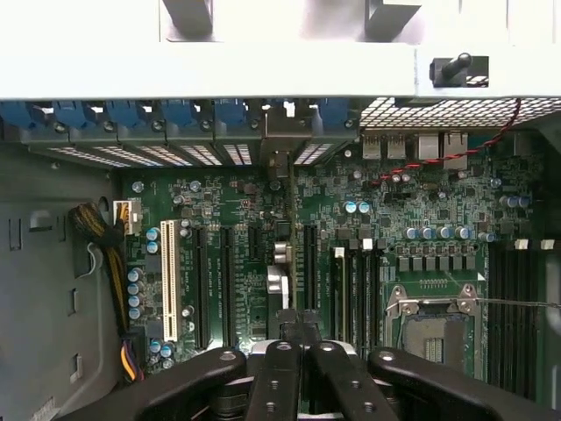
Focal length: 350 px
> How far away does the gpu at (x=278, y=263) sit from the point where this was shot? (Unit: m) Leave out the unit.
0.201
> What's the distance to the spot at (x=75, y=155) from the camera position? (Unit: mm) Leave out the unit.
178
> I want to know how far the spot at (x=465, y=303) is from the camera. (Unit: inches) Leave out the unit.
10.2
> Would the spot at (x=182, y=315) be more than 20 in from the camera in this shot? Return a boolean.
false
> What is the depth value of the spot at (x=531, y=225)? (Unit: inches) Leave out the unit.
10.5
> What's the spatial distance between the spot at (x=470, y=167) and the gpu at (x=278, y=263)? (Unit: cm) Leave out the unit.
17.2
